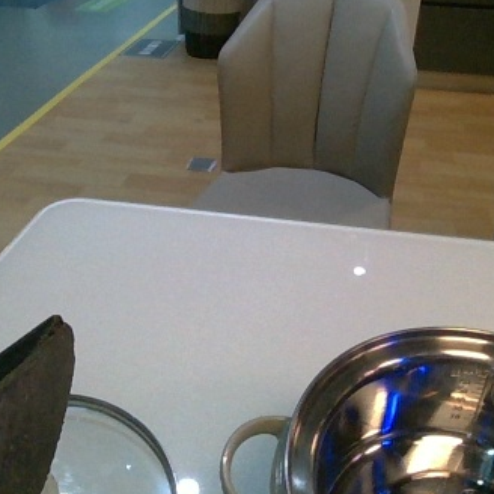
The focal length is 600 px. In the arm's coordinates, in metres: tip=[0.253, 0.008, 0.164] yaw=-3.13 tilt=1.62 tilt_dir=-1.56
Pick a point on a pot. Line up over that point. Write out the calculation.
Pot: pixel (426, 455)
Where the gripper would land: below the image
Gap right in the image: about 0.117 m
Gap up in the image: about 0.218 m
Image right, in the arm's axes = (cos(yaw), sin(yaw)) = (cos(-3.13), sin(-3.13)) = (-1.000, -0.012)
Image up, in the arm's axes = (-sin(yaw), cos(yaw)) = (0.012, -1.000)
Move = gap right * image right + gap up * image up = 0.117 * (-1.000, -0.012) + 0.218 * (0.012, -1.000) = (-0.114, -0.219) m
New position = tip + move = (0.253, 0.008) + (-0.114, -0.219) = (0.139, -0.211) m
Length of the move = sqrt((-0.114)^2 + (-0.219)^2) = 0.247 m
Already lined up (within 0.02 m)? 0.247 >= 0.02, so no
